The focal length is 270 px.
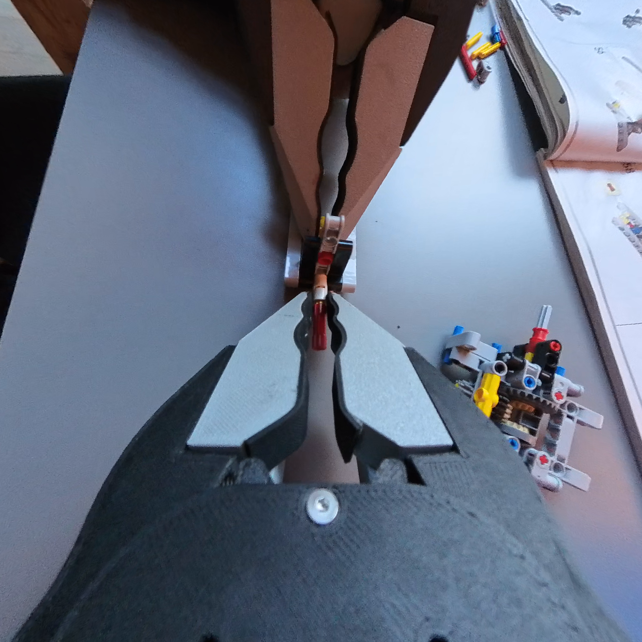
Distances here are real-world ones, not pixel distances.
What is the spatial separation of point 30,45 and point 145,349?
5.252 ft

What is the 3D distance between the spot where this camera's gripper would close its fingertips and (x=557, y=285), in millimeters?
165

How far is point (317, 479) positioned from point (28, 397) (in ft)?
0.477

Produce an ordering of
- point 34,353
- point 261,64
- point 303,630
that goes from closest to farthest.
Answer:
point 303,630, point 261,64, point 34,353

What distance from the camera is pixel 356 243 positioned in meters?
0.172

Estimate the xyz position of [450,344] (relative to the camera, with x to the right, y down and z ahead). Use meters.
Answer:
(0.074, 0.014, 0.154)

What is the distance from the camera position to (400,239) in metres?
0.177

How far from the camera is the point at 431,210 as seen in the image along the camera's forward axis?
7.30 inches

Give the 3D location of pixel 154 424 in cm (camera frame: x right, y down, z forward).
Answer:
(-4.2, 2.6, 6.8)

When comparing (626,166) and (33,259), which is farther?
(626,166)

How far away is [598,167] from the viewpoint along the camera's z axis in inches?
8.23

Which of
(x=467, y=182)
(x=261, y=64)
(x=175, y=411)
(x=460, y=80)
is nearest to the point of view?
(x=175, y=411)

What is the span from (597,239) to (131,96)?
33.2 cm

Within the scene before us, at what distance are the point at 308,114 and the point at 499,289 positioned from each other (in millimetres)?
153

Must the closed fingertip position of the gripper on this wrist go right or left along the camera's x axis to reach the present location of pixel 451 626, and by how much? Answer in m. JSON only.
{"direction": "right", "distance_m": 0.019}

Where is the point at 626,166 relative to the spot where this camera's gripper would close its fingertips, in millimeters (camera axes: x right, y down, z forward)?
(242, -109, 60)

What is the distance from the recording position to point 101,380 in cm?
13.5

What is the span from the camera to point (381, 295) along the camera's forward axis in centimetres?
16.6

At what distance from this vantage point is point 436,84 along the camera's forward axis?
114 mm

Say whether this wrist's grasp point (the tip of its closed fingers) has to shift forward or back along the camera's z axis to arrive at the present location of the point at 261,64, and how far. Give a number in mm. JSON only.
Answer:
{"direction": "back", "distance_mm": 44}

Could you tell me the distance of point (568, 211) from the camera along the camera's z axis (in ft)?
0.635

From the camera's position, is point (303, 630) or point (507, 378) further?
point (507, 378)

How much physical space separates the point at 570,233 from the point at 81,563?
280 millimetres

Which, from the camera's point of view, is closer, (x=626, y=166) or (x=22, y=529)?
(x=22, y=529)

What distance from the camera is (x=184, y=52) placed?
18.9cm

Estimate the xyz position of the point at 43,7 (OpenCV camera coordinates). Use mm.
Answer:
(-671, -756, 651)

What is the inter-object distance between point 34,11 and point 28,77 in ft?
2.445
